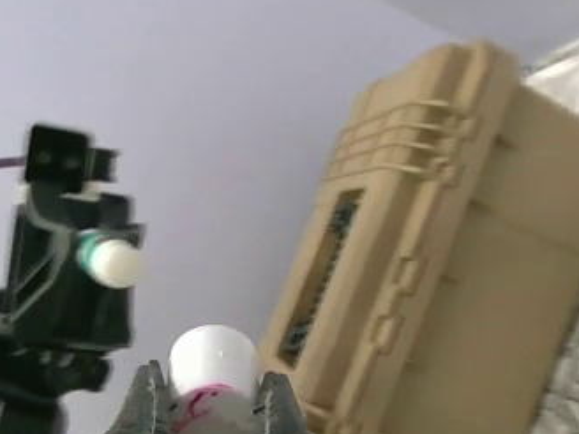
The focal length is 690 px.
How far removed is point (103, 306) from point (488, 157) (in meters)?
0.35

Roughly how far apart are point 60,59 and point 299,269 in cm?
38.9

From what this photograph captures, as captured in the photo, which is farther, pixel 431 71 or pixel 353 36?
pixel 353 36

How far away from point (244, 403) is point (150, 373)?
2.2 cm

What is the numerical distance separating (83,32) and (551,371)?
0.64 metres

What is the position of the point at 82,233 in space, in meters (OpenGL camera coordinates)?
(-0.099, -0.008, -0.328)

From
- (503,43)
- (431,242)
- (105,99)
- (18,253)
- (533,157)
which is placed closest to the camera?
(18,253)

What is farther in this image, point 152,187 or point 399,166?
point 152,187

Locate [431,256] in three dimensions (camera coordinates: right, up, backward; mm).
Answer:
(111, -32, -547)

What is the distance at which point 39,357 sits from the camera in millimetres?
435

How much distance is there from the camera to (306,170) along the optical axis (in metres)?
0.89

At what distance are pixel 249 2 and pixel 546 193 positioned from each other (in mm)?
468

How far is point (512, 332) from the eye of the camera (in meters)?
0.59

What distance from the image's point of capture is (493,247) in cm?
58.2

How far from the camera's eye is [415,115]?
569mm

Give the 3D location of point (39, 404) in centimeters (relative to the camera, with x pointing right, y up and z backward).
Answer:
(-16.6, -12.5, -44.3)

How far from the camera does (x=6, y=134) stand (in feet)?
2.65

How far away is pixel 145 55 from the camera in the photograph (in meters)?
0.86

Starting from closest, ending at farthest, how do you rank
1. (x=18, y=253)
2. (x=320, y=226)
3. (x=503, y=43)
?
(x=18, y=253)
(x=320, y=226)
(x=503, y=43)

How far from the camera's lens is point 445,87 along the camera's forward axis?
22.32 inches

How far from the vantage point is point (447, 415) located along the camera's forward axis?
0.57m

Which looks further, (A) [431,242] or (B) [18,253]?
(A) [431,242]

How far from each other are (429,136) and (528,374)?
0.23m
